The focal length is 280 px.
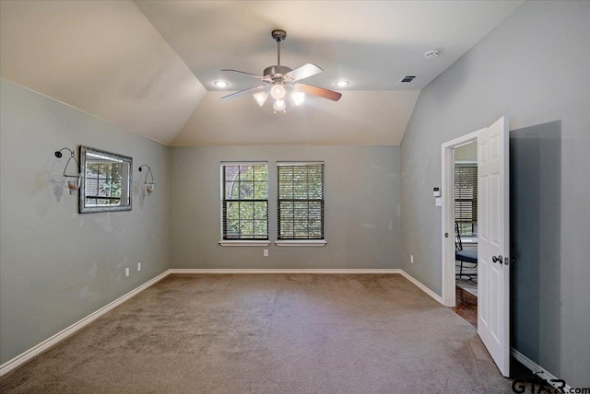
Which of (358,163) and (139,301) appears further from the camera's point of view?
(358,163)

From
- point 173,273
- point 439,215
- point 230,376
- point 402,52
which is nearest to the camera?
point 230,376

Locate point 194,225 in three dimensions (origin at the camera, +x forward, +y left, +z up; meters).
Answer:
(5.20, 1.89, -0.54)

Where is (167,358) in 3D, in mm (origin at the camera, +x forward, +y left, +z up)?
(2426, 1113, -1410)

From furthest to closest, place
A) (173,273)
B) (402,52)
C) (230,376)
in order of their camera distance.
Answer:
(173,273)
(402,52)
(230,376)

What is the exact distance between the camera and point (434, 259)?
3.81m

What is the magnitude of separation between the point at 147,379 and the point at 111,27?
2.92m

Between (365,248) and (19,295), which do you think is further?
(365,248)

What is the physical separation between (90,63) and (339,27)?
236 cm

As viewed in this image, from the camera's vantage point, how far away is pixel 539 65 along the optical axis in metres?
2.16

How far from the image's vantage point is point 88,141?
3.18m

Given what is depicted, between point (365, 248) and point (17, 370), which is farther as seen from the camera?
point (365, 248)

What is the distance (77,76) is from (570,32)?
13.3 ft

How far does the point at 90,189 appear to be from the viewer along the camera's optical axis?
10.5 ft

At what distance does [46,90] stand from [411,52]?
12.0 ft

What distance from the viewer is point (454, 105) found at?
10.9 feet

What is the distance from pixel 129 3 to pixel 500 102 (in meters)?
3.34

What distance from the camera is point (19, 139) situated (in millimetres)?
2391

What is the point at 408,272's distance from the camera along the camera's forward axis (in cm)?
473

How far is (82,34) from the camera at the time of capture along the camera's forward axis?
7.59 ft

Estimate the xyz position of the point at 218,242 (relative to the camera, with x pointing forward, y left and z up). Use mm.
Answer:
(5180, 1432, -849)

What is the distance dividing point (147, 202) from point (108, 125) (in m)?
1.36

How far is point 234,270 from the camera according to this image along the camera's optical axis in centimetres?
517
